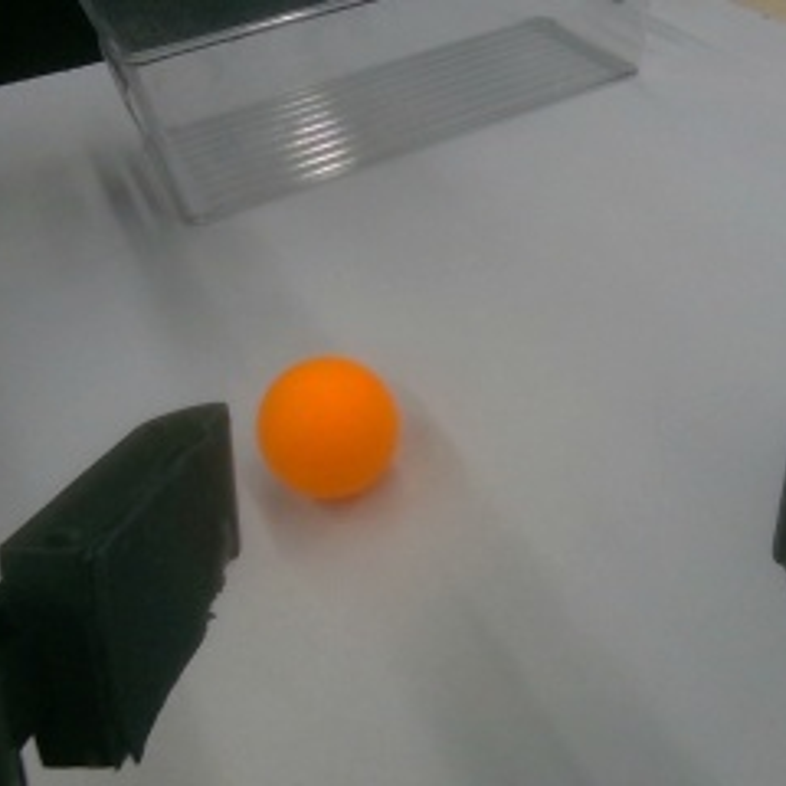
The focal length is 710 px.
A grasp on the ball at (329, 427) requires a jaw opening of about 3.9 cm.
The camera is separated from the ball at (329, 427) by 18.8 cm.
